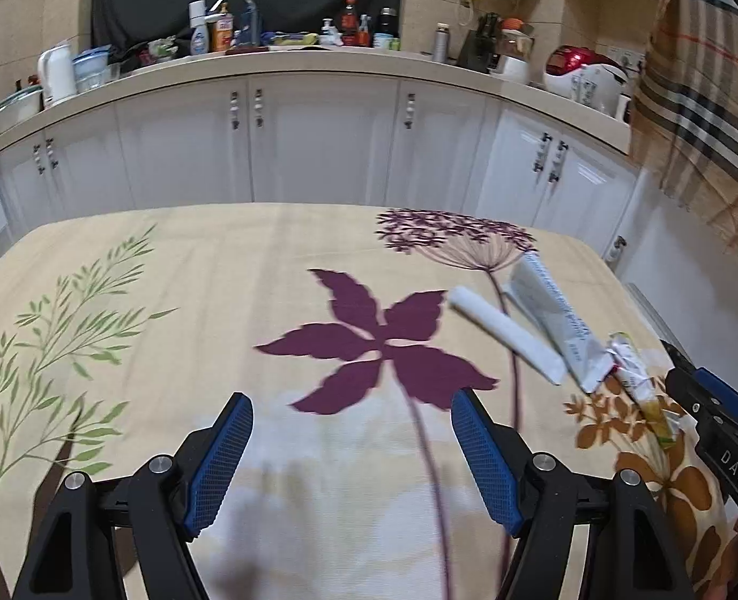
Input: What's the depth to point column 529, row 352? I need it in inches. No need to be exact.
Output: ~8 in
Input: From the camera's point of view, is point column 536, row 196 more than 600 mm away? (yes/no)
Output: yes
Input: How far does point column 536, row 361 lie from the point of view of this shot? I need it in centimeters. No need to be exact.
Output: ~19 cm
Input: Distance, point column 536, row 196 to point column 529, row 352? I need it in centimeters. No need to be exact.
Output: ~79 cm
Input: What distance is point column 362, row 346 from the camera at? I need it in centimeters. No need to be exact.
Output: ~19 cm
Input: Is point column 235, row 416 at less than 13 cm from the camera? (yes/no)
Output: yes
